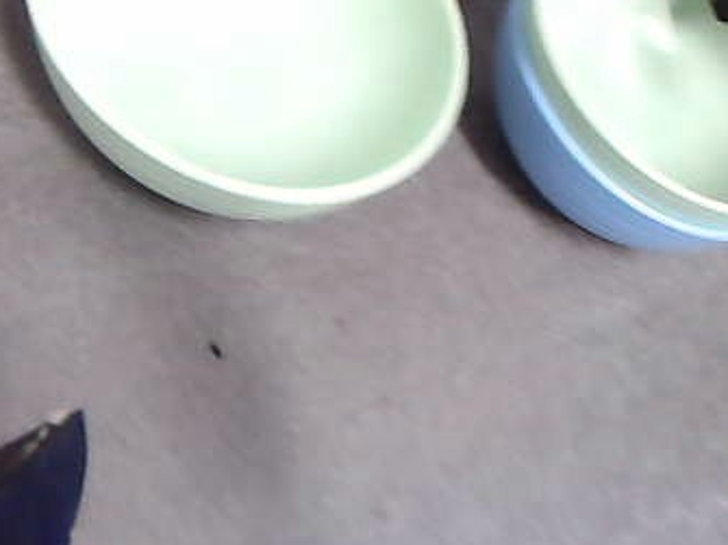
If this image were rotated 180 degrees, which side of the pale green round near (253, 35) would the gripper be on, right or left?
left
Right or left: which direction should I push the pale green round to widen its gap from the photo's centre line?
left
